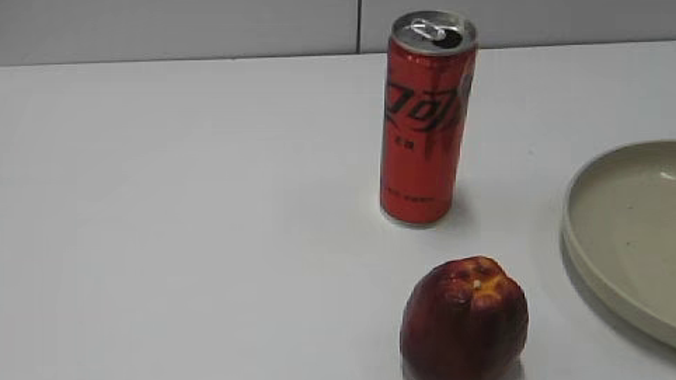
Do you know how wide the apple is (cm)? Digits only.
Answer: 7.3
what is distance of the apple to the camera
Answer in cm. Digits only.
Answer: 33.4
